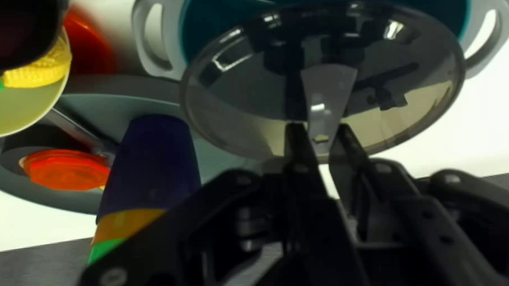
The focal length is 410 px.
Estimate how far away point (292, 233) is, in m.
0.10
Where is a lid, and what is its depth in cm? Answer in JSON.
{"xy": [365, 51], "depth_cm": 14.2}
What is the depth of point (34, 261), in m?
1.07
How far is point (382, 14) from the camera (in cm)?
13.0
